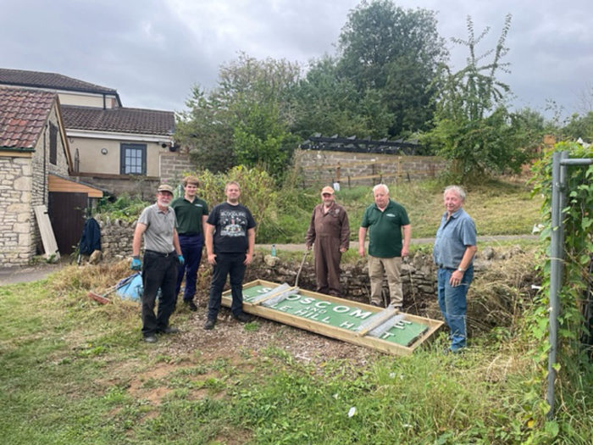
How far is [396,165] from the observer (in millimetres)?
15984

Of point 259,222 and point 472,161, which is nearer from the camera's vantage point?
point 259,222

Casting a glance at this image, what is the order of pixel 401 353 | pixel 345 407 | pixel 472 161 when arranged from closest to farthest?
pixel 345 407, pixel 401 353, pixel 472 161

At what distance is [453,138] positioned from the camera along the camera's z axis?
535 inches

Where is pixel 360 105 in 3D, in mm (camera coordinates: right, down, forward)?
(4171, -7623, 25500)

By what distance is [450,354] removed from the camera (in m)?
3.71

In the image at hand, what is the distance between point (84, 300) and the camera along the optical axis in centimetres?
653

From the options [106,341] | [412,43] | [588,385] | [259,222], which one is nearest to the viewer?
[588,385]

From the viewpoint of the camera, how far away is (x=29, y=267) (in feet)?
35.0

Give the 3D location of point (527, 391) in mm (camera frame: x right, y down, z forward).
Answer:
(1637, 1196, 2773)

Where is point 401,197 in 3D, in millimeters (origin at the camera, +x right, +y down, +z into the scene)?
(3399, -798, 12703)

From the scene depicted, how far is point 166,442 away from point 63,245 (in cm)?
1202

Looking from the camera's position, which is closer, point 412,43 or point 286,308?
point 286,308

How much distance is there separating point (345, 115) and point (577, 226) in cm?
2092

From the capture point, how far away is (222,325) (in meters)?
5.37

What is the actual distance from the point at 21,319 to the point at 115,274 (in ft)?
6.51

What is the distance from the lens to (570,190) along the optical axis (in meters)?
2.42

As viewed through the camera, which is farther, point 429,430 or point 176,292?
point 176,292

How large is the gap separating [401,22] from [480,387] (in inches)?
1355

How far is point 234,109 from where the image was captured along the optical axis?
1466 centimetres

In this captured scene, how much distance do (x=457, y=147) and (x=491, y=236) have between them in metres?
5.72

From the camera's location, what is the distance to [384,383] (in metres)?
3.25

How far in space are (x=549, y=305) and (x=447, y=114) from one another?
13.0 m
